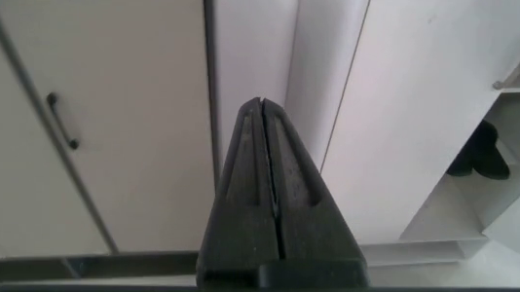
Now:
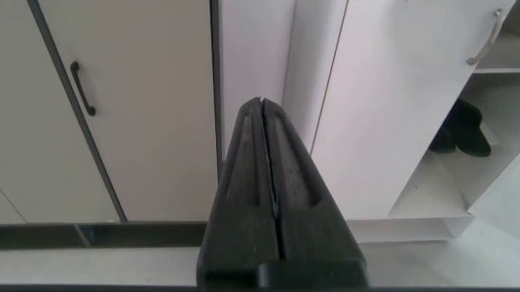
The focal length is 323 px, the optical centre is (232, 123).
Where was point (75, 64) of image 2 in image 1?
[52, 96]
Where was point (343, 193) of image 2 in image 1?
[351, 220]
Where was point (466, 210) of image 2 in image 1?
[481, 232]
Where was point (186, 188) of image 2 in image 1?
[181, 220]
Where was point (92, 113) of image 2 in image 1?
[74, 147]
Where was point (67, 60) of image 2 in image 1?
[42, 92]
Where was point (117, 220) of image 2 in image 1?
[107, 252]
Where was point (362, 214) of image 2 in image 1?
[373, 237]
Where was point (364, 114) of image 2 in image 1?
[378, 142]
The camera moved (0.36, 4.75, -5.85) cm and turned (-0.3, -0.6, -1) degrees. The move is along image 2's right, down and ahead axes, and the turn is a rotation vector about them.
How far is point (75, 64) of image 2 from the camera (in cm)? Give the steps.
In image 1: (52, 96)
Lens distortion: small
Corrected for the turn = (52, 96) rotated by (0.3, 0.6, 1) degrees = (57, 91)
Parallax in y = 91 - 64 = 27 px
Pixels from centre = 91 - 123 = -32 px
Depth = (focal length * move down - pixels from centre * move ahead) / parallax = (323 * 4.75 - (-32) * (-5.85)) / 27 = (1534.25 - 187.2) / 27 = 1347.05 / 27 = 49.9 cm
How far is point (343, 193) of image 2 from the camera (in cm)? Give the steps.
In image 1: (351, 220)
Lens distortion: small
Corrected for the turn = (351, 220) rotated by (0.3, 0.6, 1) degrees = (353, 221)
Parallax in y = 221 - 193 = 28 px
Pixels from centre = 221 - 123 = 98 px
Depth = (focal length * move down - pixels from centre * move ahead) / parallax = (323 * 4.75 - 98 * (-5.85)) / 28 = (1534.25 - (-573.3)) / 28 = 2107.55 / 28 = 75.3 cm
